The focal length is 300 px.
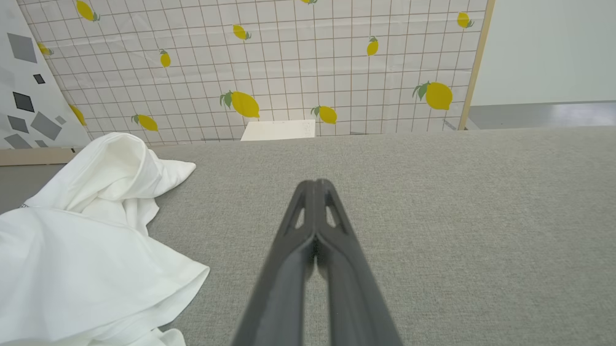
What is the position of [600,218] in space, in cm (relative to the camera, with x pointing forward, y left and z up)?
(27.1, -26.9, -4.2)

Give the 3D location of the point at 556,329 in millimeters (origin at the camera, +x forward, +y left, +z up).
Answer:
(200, -168, -106)

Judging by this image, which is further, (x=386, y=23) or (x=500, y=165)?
(x=386, y=23)

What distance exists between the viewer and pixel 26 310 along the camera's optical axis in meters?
0.152

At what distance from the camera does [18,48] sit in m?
0.801

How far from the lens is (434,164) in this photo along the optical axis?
0.354 m

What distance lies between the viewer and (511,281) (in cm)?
23.0

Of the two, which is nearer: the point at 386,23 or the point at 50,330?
the point at 50,330

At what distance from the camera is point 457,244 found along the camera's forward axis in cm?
26.0

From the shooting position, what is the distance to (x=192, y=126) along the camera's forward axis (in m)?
0.952

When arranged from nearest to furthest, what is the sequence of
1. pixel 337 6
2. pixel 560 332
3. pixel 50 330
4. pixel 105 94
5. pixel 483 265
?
pixel 50 330
pixel 560 332
pixel 483 265
pixel 337 6
pixel 105 94

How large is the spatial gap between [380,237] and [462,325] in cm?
9.0

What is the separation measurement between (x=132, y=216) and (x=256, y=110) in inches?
25.86

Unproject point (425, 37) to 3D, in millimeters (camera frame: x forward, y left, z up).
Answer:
(770, -303, 349)

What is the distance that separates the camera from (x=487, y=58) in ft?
3.138

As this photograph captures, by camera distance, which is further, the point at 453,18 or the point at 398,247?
the point at 453,18

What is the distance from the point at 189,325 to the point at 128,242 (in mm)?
81

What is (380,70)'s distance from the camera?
828mm

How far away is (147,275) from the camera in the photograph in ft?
0.754

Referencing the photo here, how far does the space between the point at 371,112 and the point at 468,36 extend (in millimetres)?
309

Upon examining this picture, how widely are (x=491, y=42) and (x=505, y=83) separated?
16.1cm

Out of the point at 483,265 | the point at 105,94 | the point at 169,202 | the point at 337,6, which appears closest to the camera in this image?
the point at 483,265

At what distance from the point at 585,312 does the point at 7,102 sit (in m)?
1.391
